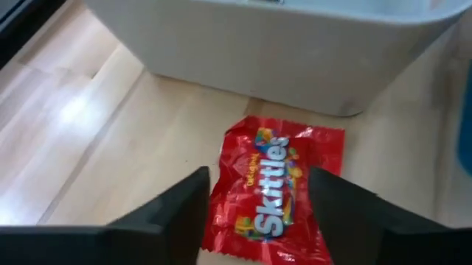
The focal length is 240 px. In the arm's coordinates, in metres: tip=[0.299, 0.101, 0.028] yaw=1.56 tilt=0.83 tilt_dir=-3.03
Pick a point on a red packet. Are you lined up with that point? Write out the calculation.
Red packet: at (276, 187)
Where the gripper would land, going straight down: (262, 190)
Gap right in the picture ≈ 0.008 m
Gap up in the picture ≈ 0.002 m
Picture right, in the arm's axes = (cos(yaw), sin(yaw)) = (cos(1.56), sin(1.56)) = (0.011, 1.000)
Picture up, in the arm's axes = (-sin(yaw), cos(yaw)) = (-1.000, 0.011)
Move = gap right * picture right + gap up * picture up = 0.008 * (0.011, 1.000) + 0.002 * (-1.000, 0.011) = (-0.002, 0.008) m
Target = tip + move = (0.299, 0.101) + (-0.002, 0.008) = (0.297, 0.109) m
Distance to move = sqrt((-0.002)^2 + 0.008^2) = 0.008 m
Lined up (within 0.02 m)? 0.008 < 0.02, so yes
